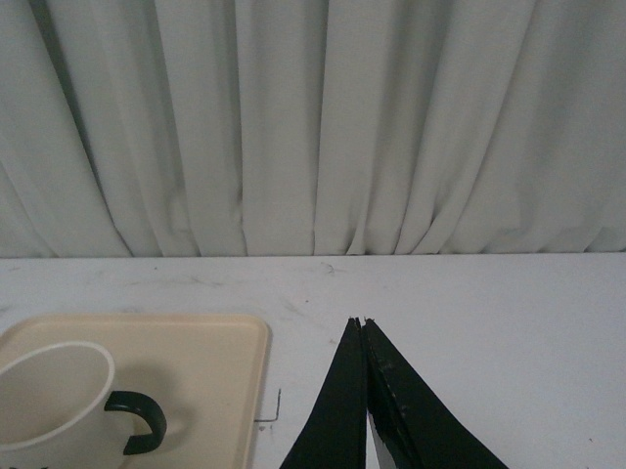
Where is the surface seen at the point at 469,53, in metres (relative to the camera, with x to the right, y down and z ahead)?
(0.168, -0.200, 0.416)

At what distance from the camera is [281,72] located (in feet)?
1.431

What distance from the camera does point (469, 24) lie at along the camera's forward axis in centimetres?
40.0

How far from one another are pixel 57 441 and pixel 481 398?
36.4 centimetres

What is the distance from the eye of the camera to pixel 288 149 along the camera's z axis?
489mm

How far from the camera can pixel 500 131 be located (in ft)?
1.579

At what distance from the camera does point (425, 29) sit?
43.1 centimetres

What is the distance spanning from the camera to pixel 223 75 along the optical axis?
43.3 centimetres

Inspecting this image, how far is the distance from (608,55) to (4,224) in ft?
2.663

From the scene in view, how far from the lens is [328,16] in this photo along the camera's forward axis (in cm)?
40.3

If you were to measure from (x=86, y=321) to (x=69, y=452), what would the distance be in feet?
0.822

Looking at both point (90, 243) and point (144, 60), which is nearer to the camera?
point (144, 60)

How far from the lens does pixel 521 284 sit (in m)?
0.546

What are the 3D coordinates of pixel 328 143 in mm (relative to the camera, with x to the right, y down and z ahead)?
(18, -117, 475)

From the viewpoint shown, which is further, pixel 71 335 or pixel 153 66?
pixel 71 335

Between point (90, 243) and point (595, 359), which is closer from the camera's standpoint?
point (595, 359)

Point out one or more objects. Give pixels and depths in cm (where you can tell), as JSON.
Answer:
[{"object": "mug", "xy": [54, 402]}, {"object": "plate", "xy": [216, 362], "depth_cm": 42.4}]

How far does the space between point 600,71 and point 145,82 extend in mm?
516
